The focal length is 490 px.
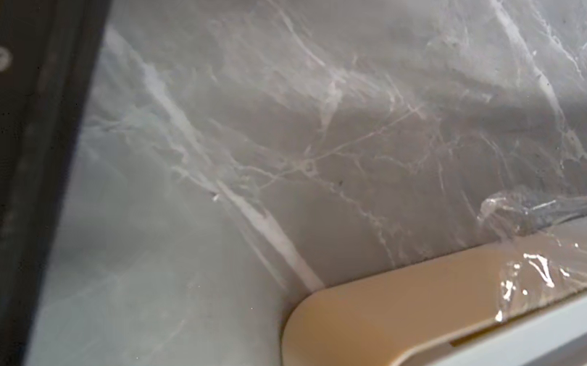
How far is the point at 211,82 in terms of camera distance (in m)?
0.15

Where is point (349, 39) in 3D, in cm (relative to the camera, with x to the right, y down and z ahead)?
(1.9, -4.4, 16.1)

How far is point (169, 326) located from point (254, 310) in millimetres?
23

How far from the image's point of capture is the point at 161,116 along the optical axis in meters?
0.14

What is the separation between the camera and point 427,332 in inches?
4.53

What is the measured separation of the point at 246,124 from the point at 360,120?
3.7 centimetres

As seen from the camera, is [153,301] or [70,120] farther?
[153,301]

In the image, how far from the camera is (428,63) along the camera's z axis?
17.2 cm

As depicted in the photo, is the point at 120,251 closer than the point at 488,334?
No

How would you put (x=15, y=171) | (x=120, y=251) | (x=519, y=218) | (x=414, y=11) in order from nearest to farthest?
(x=15, y=171) → (x=120, y=251) → (x=414, y=11) → (x=519, y=218)

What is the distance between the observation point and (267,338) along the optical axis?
0.16m

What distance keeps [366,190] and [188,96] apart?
60mm

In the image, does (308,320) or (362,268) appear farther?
(362,268)

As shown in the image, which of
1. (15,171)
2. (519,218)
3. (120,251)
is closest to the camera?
(15,171)

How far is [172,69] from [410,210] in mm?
86

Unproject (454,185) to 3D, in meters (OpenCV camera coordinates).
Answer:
(0.062, 0.001, 0.180)

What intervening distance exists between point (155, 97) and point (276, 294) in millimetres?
63

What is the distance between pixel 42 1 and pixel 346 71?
0.278 feet

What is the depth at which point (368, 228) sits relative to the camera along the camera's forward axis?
6.62 inches

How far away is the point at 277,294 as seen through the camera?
159 millimetres

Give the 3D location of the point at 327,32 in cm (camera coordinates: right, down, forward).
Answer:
(1.2, -4.4, 15.8)

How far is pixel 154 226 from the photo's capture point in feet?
0.48

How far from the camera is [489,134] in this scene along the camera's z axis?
7.29 inches
